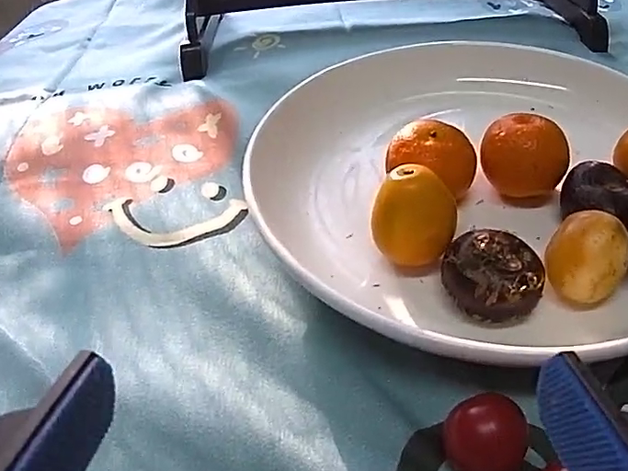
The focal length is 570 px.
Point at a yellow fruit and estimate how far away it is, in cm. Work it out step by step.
Pixel: (413, 218)
Edge pixels: (413, 165), (413, 268)
Span in pixels = 268 - 165 = 103 px
Actual span ~ 4.3 cm
Distance = focal length * actual span / span in pixels = 570 * 4.3 / 103 = 23.8 cm
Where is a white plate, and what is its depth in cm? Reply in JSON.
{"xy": [315, 156], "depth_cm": 30.9}
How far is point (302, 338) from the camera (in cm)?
22.4
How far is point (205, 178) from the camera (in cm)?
31.5
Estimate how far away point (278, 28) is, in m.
0.489
